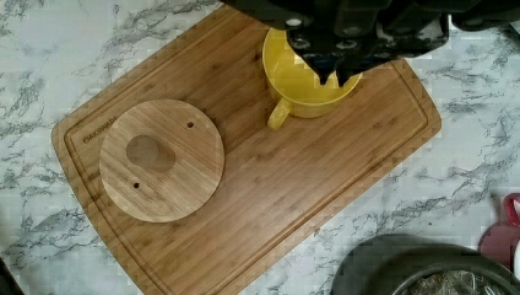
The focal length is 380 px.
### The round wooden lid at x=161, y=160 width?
14.3 centimeters

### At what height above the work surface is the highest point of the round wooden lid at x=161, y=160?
10.6 centimeters

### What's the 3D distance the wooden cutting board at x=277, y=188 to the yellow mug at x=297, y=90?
12.2 centimeters

